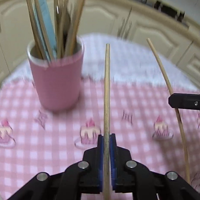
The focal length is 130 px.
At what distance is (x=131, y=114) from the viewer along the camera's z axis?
25.0cm

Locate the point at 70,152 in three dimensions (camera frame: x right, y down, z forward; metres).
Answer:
(-0.045, 0.080, 0.188)

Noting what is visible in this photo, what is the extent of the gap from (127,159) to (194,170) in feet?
0.76

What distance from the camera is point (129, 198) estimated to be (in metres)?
0.16

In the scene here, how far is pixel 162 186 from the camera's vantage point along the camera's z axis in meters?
0.06

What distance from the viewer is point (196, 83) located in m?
0.74

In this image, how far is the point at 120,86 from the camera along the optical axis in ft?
0.94

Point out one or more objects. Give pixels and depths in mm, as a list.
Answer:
- checked tablecloth [35, 144]: 183 mm
- wooden chopstick [107, 90]: 136 mm
- pink cup [56, 81]: 172 mm

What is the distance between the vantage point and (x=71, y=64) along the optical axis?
162mm

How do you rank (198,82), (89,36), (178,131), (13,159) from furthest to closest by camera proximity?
(198,82), (89,36), (178,131), (13,159)

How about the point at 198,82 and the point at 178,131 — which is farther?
the point at 198,82

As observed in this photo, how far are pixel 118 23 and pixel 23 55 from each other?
0.92 meters

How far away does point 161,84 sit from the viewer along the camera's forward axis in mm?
322

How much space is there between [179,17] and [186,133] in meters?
0.94

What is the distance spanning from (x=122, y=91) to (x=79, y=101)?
94mm

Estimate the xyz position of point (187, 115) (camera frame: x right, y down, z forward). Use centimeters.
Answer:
(21.9, 3.9, 27.7)

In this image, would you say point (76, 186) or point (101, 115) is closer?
point (76, 186)

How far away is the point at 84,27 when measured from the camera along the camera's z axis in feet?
2.89
